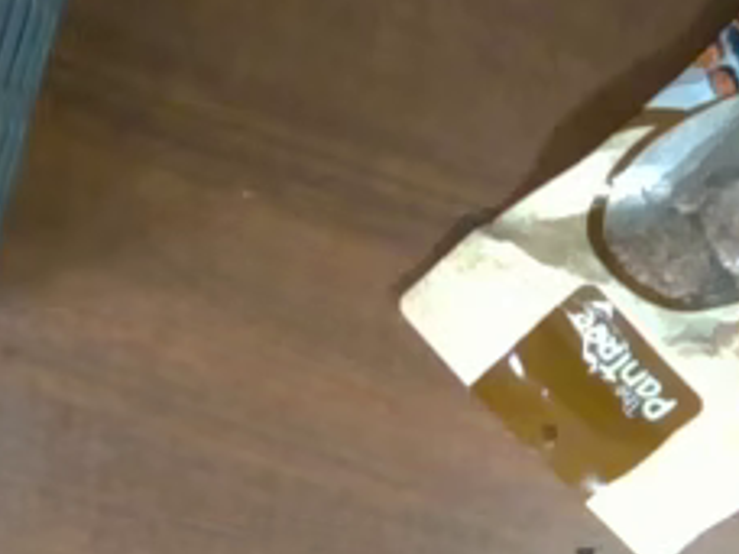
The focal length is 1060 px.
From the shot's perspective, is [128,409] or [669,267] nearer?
[669,267]

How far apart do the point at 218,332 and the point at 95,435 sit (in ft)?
0.202

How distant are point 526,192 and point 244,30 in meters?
0.127

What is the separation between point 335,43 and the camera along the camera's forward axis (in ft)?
1.387

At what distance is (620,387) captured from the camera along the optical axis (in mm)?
412

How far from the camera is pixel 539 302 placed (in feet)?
1.368

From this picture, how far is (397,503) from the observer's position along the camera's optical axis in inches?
17.33

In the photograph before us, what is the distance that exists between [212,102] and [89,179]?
0.055m

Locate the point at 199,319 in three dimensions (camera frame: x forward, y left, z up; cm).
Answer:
(43.1, 6.4, -1.6)

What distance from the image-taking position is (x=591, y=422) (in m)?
0.416

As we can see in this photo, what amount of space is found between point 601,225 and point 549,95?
5.8 cm

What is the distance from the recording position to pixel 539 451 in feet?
1.442

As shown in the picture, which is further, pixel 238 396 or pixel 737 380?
pixel 238 396

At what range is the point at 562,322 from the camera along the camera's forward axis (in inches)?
16.32

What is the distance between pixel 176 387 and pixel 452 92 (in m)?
0.160

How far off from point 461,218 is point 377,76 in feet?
0.216

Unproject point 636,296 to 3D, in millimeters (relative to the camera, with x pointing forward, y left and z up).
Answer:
(407, -106, -8)

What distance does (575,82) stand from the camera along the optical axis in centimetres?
42.6

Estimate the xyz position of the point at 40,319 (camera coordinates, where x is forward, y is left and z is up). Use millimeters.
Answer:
(429, 122, -16)

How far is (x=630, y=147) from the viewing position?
0.415m
